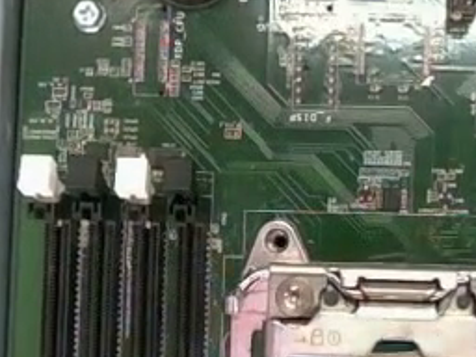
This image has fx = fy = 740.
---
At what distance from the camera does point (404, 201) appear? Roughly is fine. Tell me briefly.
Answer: Estimated at 7 in.
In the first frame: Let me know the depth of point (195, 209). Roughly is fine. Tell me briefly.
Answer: Close to 7 in.
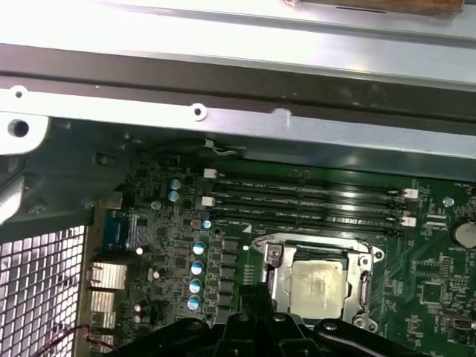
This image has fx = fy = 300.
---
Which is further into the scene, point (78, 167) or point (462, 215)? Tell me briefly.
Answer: The farther one is point (462, 215).
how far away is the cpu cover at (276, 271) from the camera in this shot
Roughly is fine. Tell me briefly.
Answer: It's 9 in away.
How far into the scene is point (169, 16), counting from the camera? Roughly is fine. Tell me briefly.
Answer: Somewhere near 10 in.
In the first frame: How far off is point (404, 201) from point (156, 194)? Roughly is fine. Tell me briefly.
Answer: It's about 2 in.
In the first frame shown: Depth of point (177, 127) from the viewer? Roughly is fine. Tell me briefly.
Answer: 7 in or so.
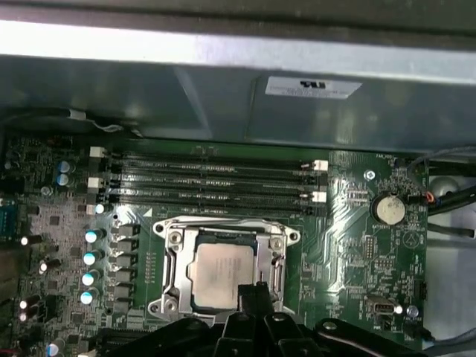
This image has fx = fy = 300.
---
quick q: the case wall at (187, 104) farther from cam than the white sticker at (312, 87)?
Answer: yes
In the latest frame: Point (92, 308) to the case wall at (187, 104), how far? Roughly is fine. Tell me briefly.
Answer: About 6 in, straight-line.
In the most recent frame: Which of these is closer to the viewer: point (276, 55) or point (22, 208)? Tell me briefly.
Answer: The closer one is point (276, 55).
